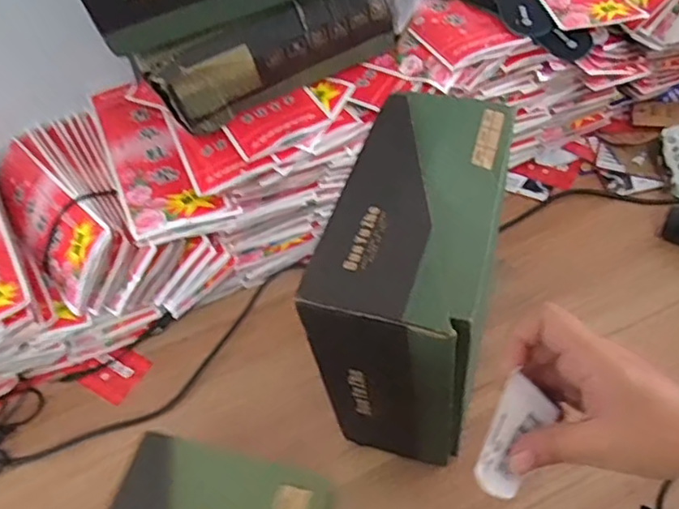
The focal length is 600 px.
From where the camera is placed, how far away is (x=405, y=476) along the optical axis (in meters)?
0.699

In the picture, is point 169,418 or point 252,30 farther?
point 169,418

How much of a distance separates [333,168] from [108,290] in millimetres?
322

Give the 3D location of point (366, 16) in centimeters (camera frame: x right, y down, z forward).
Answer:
(3.2, -28.0, 71.0)

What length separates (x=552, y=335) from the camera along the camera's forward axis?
1.069 ft

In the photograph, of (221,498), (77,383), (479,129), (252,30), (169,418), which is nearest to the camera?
(221,498)

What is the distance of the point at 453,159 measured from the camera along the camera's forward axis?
0.541 m

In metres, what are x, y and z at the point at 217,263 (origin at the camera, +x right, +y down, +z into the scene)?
(-0.161, 0.011, 0.810)

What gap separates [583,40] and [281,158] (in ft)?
1.352

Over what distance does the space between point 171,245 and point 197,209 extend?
0.188 feet

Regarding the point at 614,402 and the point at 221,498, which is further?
the point at 221,498

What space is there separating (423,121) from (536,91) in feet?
1.078

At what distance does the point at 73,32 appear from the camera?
2.755ft

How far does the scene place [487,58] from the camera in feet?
2.447

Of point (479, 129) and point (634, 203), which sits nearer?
point (479, 129)

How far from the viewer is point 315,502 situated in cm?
38.8

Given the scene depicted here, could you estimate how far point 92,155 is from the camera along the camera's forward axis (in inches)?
33.94

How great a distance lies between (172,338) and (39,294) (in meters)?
0.175

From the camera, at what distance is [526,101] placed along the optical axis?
825 millimetres

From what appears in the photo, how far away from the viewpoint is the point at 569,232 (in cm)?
85.1

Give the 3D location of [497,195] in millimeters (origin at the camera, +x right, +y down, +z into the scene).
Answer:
(143, -53, 539)

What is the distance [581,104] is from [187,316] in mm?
655

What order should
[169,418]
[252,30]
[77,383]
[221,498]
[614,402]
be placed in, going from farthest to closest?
[77,383]
[169,418]
[252,30]
[221,498]
[614,402]
